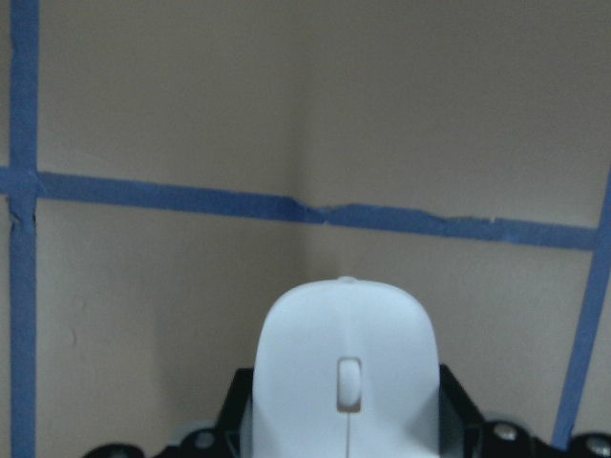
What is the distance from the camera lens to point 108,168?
0.17 m

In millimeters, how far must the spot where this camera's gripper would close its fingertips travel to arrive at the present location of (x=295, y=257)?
54

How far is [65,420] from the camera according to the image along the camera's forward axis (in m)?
0.19

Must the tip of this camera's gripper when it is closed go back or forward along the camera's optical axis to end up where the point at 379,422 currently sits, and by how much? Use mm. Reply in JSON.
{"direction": "back", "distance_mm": 27}

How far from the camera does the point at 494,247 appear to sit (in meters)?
0.19

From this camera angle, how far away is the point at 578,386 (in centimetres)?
20.4

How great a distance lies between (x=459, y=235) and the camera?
0.614 feet

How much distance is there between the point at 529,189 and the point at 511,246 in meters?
0.03

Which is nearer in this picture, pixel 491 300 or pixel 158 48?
pixel 158 48

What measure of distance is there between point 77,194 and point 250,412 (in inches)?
4.18

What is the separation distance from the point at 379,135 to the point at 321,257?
0.05m

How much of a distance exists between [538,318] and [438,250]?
0.187 ft

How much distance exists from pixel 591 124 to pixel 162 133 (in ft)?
0.57

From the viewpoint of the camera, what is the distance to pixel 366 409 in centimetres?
13.4

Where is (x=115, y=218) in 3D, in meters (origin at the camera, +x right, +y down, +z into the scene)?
(-0.076, -0.004, 0.175)

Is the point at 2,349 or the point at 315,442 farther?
the point at 2,349

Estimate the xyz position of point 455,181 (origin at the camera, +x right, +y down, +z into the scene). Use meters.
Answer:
(0.061, -0.019, 0.183)

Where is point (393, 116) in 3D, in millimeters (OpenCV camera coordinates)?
(34, -45, 176)

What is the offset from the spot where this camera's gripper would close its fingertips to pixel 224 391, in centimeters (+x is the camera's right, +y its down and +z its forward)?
(-4.7, 1.2, 3.1)

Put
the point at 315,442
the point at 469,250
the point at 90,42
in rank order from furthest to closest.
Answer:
the point at 469,250 > the point at 90,42 > the point at 315,442

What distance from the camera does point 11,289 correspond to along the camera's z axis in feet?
0.58

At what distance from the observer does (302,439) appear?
0.437ft

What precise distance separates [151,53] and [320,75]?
6.4 centimetres

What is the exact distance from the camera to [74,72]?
0.539 ft

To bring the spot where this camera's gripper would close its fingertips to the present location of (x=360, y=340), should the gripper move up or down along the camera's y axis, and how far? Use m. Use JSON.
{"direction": "up", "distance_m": 0.024}

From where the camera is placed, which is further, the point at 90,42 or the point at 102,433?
the point at 102,433

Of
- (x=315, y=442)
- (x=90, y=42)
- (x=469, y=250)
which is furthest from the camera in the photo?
(x=469, y=250)
